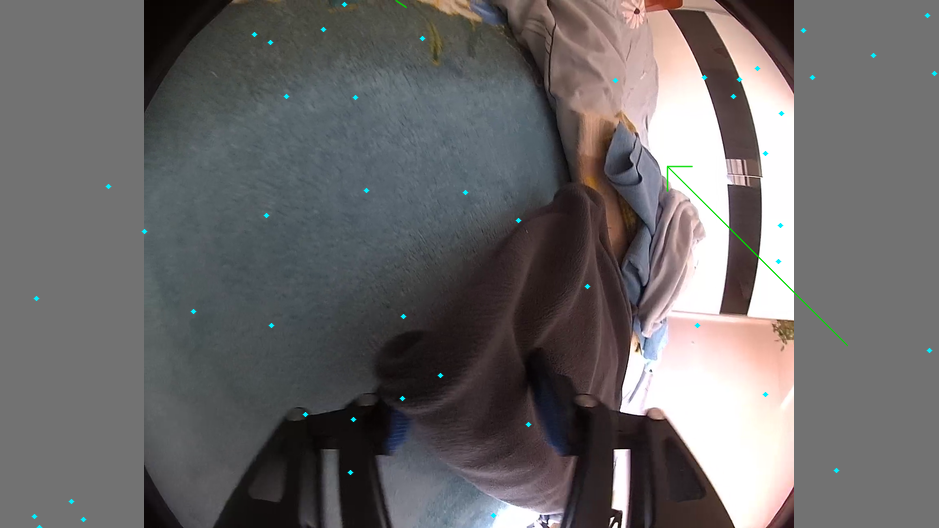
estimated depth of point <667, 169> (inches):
41
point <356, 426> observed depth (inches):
3
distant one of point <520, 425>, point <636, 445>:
point <520, 425>
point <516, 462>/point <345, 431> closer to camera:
point <345, 431>
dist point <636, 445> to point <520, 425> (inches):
2
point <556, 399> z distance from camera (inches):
3
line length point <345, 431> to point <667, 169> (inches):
68
